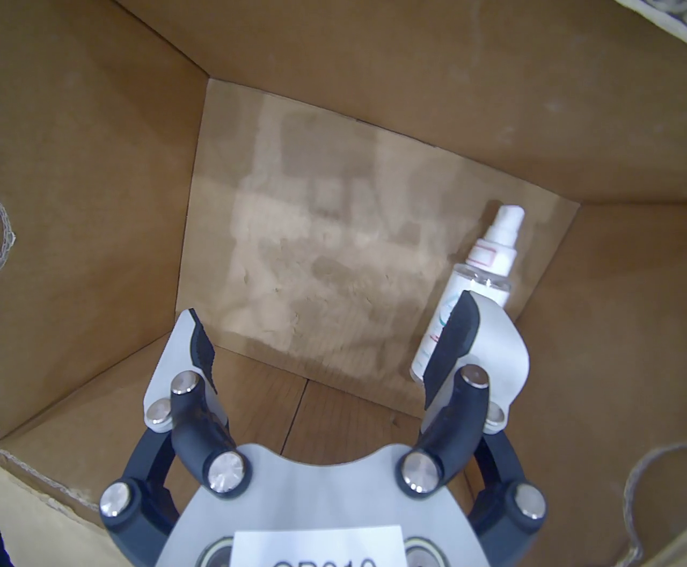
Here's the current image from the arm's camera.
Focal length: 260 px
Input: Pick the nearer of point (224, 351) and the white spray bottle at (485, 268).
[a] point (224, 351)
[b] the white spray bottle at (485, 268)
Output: b
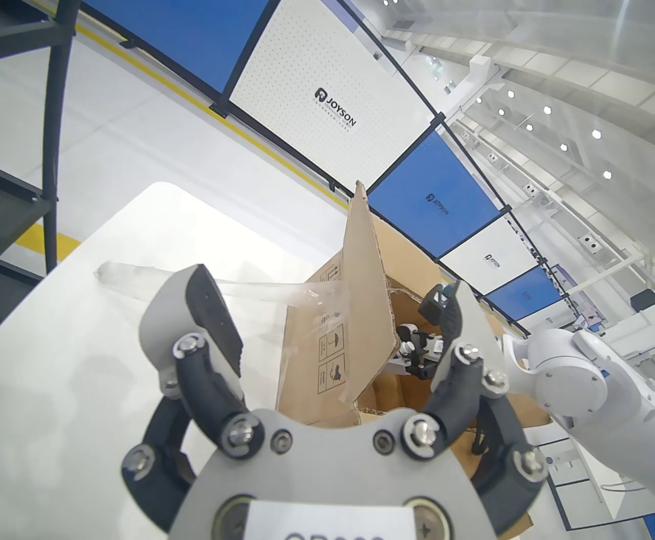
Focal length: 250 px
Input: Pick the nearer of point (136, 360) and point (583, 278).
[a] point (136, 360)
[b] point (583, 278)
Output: a
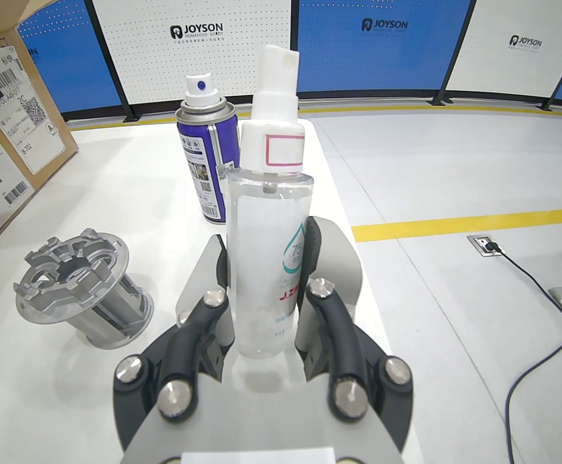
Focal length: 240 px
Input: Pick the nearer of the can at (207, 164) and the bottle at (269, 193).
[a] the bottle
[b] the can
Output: a
